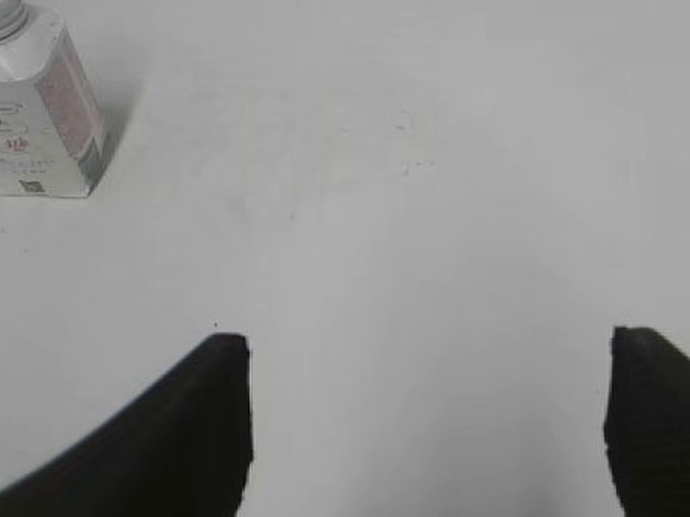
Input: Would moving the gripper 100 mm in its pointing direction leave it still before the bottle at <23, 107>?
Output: yes
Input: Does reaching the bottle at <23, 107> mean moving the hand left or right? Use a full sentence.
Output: Aligning the TCP with the bottle at <23, 107> requires a shift to the left.
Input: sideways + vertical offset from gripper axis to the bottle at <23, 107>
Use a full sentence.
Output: To line the gripper up with the bottle at <23, 107> in its own frame, it should move 199 mm left and 25 mm down.
